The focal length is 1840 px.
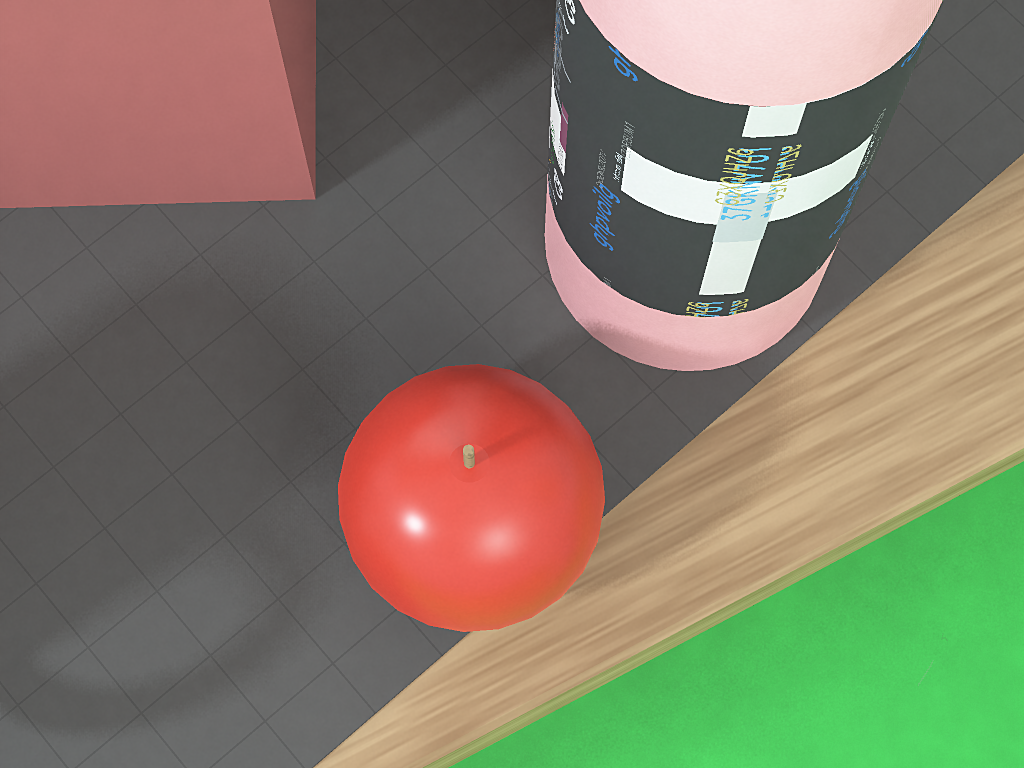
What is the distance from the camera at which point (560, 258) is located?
1.539 ft

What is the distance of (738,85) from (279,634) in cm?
19.9

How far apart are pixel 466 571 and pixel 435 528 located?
12 millimetres

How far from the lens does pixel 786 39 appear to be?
1.045 feet

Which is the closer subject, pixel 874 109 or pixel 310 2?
pixel 874 109

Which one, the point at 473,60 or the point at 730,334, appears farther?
the point at 473,60

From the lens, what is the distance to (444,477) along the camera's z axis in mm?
414

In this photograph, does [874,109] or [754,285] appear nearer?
[874,109]

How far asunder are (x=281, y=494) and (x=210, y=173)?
0.284 ft

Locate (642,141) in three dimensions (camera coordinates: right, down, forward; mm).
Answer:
(26, -49, 370)

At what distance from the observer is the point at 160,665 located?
45.9 cm

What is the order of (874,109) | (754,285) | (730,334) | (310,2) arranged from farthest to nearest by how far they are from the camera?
(310,2) > (730,334) > (754,285) > (874,109)

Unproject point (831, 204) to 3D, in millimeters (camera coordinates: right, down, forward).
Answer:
(70, -39, 402)

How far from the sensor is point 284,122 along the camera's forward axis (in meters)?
0.456

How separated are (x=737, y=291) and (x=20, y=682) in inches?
7.93

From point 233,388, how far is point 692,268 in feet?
0.439

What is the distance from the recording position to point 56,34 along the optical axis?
41.2cm

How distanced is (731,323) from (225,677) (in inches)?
6.04

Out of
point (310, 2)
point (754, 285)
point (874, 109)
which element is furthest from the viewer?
point (310, 2)

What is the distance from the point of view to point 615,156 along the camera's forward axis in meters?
0.384

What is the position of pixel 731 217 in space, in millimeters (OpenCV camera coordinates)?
(47, -35, 390)

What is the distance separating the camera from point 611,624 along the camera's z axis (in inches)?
18.26

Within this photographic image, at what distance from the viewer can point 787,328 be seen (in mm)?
482
